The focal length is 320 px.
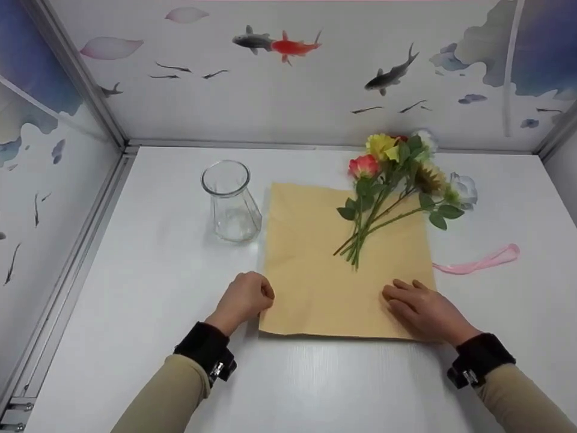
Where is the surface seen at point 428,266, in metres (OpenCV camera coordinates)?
(0.307, 0.109, 0.687)

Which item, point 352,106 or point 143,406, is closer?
point 143,406

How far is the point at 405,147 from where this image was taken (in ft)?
2.557

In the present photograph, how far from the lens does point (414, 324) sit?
0.574m

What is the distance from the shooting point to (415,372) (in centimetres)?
57.6

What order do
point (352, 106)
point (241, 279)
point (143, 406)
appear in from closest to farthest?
point (143, 406)
point (241, 279)
point (352, 106)

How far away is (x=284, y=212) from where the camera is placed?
2.450 feet

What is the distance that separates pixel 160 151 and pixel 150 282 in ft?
1.330

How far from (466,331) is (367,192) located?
1.219ft

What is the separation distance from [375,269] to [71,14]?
33.14 inches

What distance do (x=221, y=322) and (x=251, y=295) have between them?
7.2cm

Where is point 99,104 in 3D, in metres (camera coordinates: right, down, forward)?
(-0.484, -0.287, 0.834)

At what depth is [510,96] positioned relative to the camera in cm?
76.4

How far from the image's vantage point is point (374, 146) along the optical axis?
2.633 feet

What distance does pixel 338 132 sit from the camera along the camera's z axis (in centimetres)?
88.1

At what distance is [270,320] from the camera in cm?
60.3

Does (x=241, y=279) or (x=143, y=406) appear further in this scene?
(x=241, y=279)

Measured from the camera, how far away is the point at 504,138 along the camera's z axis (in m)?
0.869

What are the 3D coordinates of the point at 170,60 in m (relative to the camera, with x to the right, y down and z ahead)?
(-0.271, -0.359, 0.744)

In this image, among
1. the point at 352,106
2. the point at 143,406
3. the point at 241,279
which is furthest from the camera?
the point at 352,106

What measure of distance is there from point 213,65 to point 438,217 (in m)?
0.643

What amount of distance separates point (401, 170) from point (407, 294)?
325 millimetres

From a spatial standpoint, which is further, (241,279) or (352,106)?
(352,106)
